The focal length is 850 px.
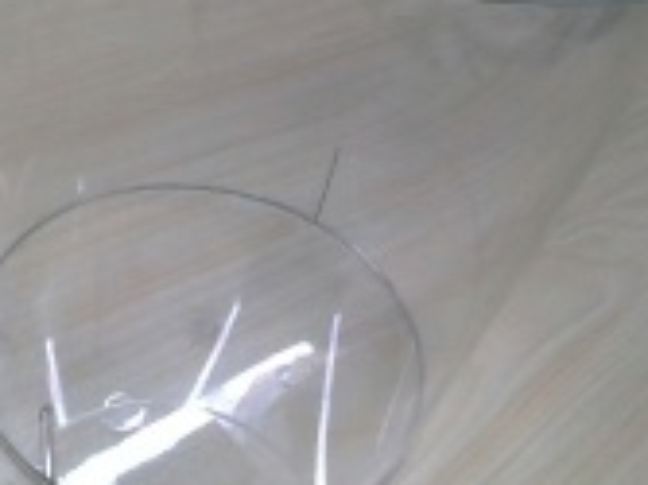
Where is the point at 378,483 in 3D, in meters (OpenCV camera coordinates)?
(0.013, 0.062, 0.221)

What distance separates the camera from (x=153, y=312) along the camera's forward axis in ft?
0.470

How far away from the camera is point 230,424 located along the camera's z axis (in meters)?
0.166

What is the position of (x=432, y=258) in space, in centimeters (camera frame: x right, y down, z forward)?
(1.8, 0.2, 14.4)

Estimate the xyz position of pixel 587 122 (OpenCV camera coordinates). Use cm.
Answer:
(4.1, -1.9, 13.6)

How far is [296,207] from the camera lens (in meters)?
0.129

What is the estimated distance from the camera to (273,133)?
4.69 inches

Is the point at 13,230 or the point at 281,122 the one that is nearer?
the point at 281,122

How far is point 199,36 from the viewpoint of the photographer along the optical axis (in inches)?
4.30

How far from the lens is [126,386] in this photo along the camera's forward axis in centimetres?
15.7

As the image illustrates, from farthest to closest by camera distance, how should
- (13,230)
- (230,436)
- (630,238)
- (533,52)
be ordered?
(630,238), (230,436), (13,230), (533,52)

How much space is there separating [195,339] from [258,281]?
0.059 ft

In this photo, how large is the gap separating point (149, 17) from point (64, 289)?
56 mm

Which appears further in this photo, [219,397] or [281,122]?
[219,397]

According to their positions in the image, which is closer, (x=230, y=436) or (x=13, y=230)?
(x=13, y=230)

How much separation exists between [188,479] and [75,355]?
0.044 m

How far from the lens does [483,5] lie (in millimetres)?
108

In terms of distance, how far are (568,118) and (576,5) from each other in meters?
0.023

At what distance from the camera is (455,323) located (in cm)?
16.4

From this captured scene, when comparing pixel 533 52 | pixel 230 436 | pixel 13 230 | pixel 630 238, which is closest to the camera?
pixel 533 52

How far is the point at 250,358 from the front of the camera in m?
0.152

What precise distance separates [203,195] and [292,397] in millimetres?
53
